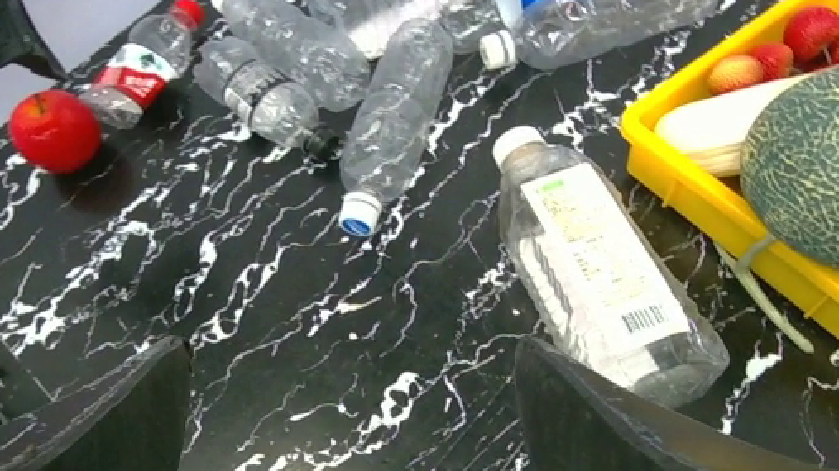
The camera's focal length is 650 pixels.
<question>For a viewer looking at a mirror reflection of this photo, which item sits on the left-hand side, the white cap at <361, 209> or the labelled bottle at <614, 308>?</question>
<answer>the labelled bottle</answer>
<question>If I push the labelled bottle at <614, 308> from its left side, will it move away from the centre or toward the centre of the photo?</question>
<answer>away from the centre</answer>
